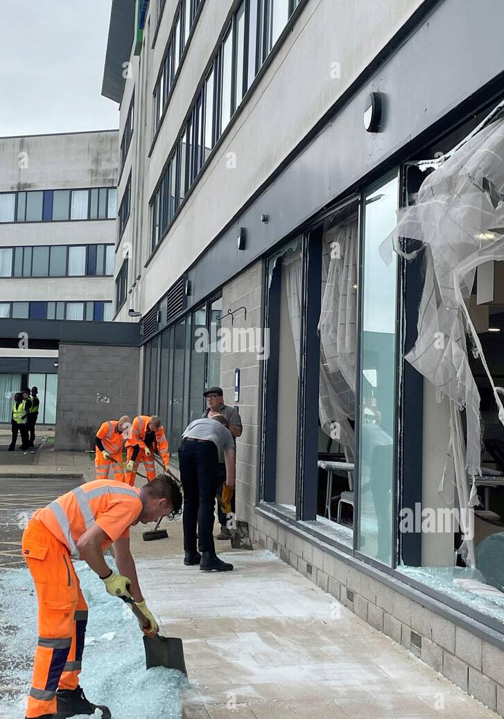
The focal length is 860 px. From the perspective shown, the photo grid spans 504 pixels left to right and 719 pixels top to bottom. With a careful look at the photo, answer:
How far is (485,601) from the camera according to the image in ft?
15.9

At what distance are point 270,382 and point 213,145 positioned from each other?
18.4 feet

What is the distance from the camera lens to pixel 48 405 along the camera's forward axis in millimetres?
46725

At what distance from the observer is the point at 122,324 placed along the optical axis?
86.6 ft

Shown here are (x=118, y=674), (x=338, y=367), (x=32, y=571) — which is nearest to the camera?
(x=32, y=571)

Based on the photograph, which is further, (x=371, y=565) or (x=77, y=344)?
(x=77, y=344)

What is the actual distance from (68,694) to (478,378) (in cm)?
627

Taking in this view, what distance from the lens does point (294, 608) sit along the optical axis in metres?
6.51

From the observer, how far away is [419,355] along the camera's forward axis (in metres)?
5.61

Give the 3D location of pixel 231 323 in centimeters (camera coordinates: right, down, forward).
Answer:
(-28, -49, 1177)

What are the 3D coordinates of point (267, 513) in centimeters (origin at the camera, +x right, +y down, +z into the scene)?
(17, 166, 925)

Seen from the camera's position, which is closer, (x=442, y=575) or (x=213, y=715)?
(x=213, y=715)

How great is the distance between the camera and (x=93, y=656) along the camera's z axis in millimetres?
5397

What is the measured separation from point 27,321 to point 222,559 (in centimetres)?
1932

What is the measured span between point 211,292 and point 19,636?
795 centimetres

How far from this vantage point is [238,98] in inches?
476

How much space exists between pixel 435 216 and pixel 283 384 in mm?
4584

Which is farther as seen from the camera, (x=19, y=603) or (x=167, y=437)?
(x=167, y=437)

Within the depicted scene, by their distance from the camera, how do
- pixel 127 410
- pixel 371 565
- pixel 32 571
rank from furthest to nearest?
pixel 127 410 → pixel 371 565 → pixel 32 571

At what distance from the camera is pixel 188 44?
56.8 ft

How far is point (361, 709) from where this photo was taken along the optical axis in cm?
426

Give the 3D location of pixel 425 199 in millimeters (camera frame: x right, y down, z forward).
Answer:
(1101, -1018, 5513)

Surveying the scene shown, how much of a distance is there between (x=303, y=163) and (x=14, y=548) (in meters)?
5.43
